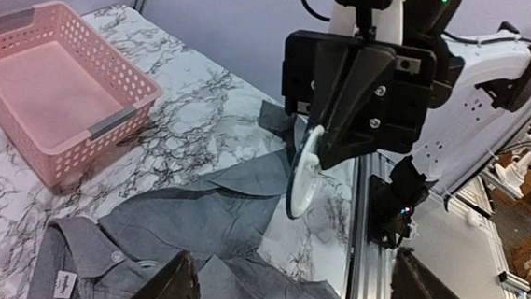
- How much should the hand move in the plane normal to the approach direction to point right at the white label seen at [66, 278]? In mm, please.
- left by 243 millimetres, down by 184 millimetres
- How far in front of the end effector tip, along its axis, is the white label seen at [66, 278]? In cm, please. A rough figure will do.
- 8 centimetres
